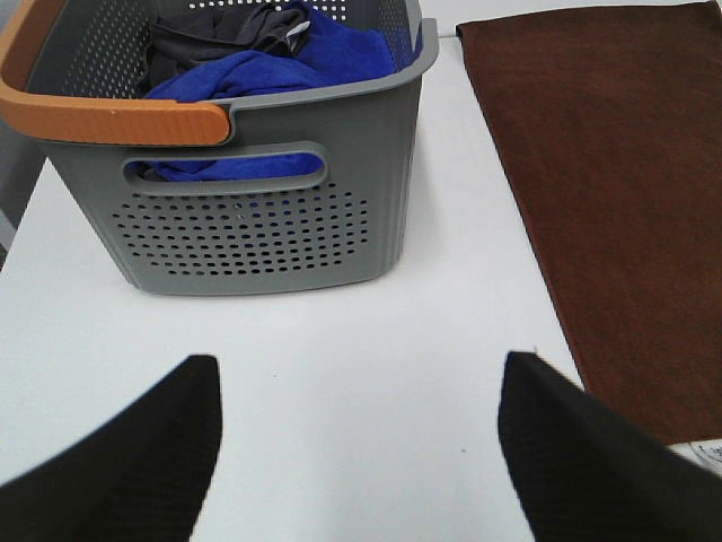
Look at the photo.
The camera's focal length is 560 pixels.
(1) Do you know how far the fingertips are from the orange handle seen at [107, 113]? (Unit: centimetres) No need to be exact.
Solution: 23 centimetres
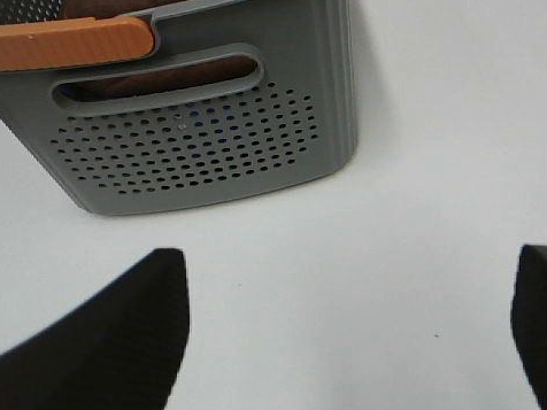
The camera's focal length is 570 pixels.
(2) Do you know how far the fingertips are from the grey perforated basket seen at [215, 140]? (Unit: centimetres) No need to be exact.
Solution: 28 centimetres
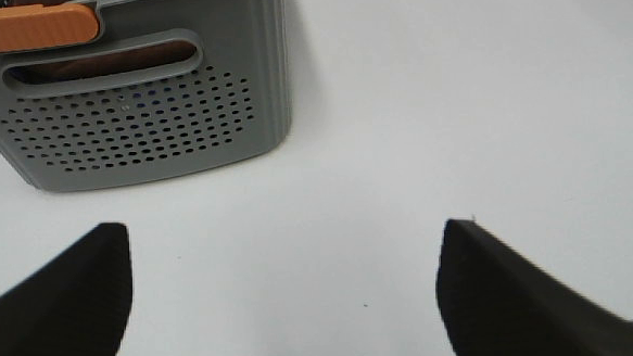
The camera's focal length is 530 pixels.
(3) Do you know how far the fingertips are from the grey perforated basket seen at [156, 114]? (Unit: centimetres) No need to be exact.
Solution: 27 centimetres
